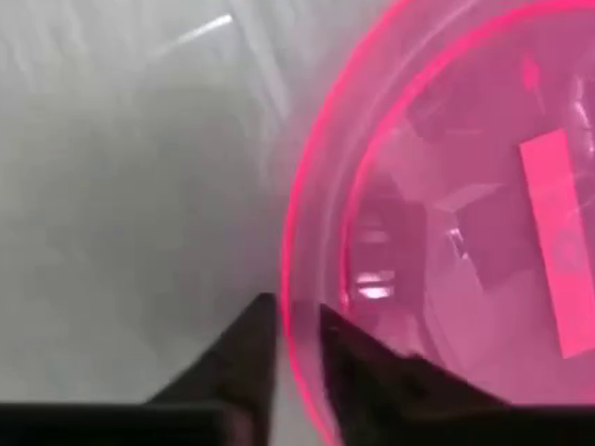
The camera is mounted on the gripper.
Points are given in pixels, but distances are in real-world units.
direct distance the spot at pixel <587, 198>–the spot at pixel <196, 6>	10 cm
straight-line distance the spot at pixel <530, 18> to the spot at pixel <101, 198>	10 cm
est. distance the spot at pixel <498, 243> to the spot at pixel <433, 6>	6 cm
the spot at pixel <498, 243> camera range	11 cm
the spot at pixel <587, 198> camera distance	12 cm
the spot at pixel <433, 6> depth from viewpoint	10 cm
depth to the spot at pixel <530, 18>	11 cm
